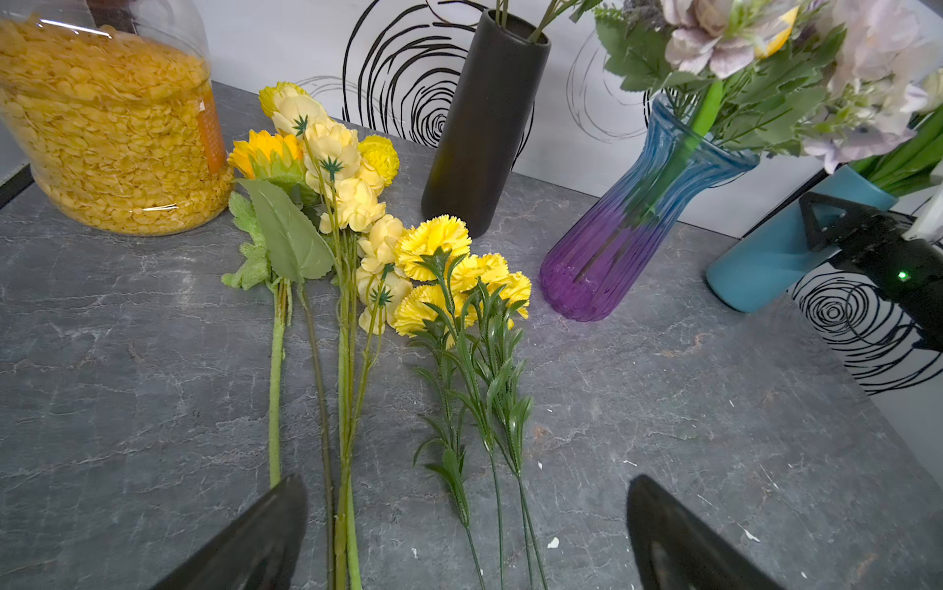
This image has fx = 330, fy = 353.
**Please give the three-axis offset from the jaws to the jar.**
Left 9.5 in, up 4.1 in, forward 7.6 in.

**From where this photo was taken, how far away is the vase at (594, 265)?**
Approx. 14.4 in.

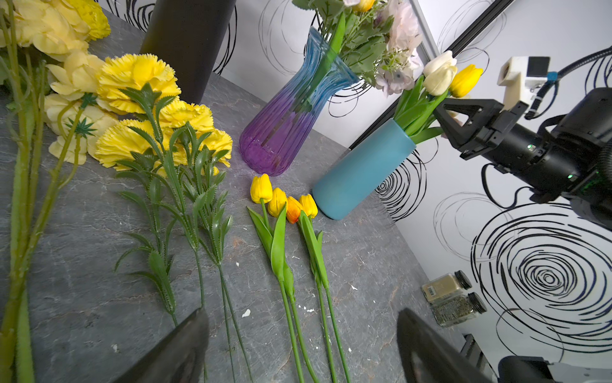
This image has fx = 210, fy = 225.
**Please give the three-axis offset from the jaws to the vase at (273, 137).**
Left 2.1 in, up 0.1 in, forward 12.0 in.

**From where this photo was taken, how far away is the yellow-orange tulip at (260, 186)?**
Approx. 13.1 in.

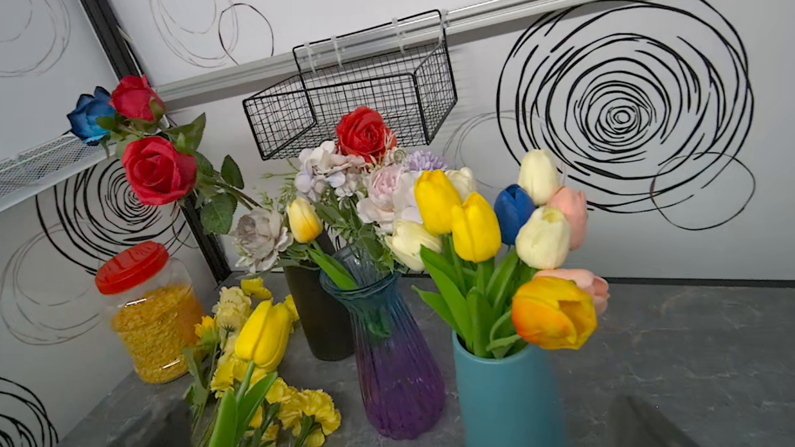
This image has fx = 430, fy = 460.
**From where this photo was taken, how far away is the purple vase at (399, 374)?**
Approx. 19.7 in.

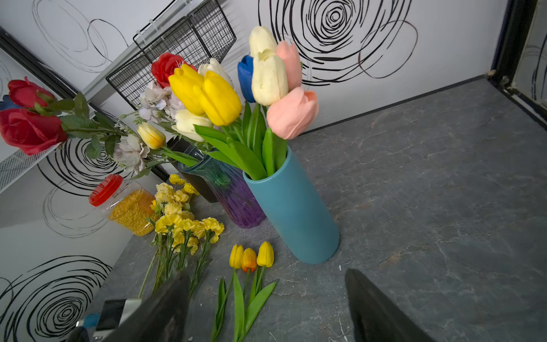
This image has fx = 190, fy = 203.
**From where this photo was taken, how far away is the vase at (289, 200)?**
Approx. 9.8 in.

